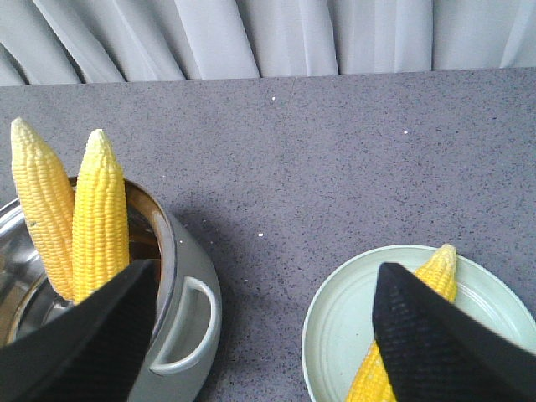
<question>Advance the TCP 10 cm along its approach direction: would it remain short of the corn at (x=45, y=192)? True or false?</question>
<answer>true</answer>
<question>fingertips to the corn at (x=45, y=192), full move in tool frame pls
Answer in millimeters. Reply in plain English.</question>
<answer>Using the gripper's own axes, the move from the fingertips to the corn at (x=45, y=192) is 187 mm to the left, 61 mm down and 233 mm forward.</answer>
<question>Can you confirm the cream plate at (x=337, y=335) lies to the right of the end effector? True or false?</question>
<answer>true</answer>
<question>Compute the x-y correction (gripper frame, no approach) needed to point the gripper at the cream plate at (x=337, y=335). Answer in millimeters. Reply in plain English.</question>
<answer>To center the cream plate at (x=337, y=335) on the tool axis, the gripper moves 68 mm to the right and 197 mm down.</answer>
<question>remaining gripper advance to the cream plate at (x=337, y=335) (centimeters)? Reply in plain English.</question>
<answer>The forward offset of the cream plate at (x=337, y=335) from the gripper's fingertips along the gripper's pointing direction is 21.1 cm.</answer>
